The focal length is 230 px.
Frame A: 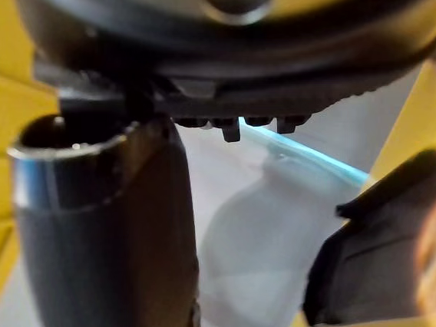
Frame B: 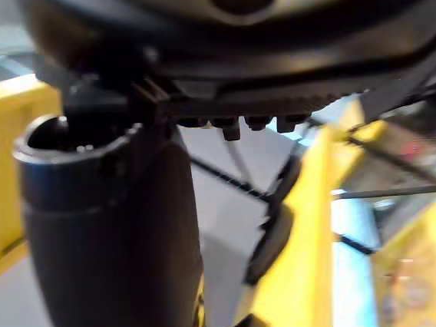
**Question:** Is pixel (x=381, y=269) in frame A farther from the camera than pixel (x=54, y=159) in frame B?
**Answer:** Yep.

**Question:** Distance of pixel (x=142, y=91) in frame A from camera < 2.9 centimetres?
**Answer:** Nope.

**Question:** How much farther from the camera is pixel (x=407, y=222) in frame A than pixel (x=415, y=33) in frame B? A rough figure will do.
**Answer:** 9 centimetres.

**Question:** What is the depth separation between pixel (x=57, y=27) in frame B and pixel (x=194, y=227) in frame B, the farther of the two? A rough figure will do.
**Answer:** Approximately 4 centimetres.

